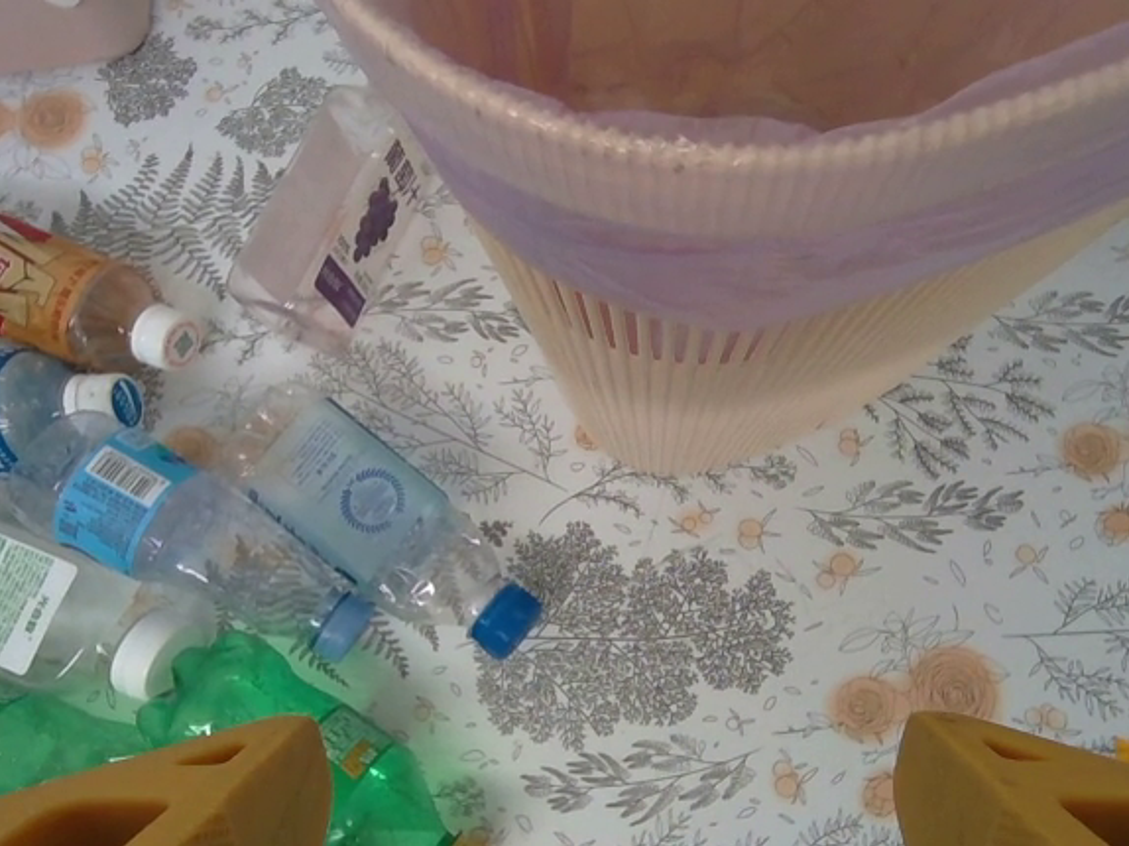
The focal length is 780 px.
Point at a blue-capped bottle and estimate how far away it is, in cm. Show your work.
Pixel: (341, 490)
Edges: (252, 412), (518, 644)
Span in pixels = sqrt((518 - 252)**2 + (644 - 412)**2) = 353 px
Real span ~ 16.7 cm
Distance from the camera = focal length * real span / span in pixels = 780 * 16.7 / 353 = 36.9 cm
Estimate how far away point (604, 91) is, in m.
0.391
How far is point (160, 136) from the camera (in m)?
0.450
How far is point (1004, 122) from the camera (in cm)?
9.5
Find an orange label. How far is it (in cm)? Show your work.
Pixel: (36, 274)
Edges: (5, 337), (44, 232)
Span in pixels = sqrt((44 - 5)**2 + (337 - 232)**2) = 112 px
Real span ~ 5.5 cm
Distance from the camera = focal length * real span / span in pixels = 780 * 5.5 / 112 = 38.3 cm
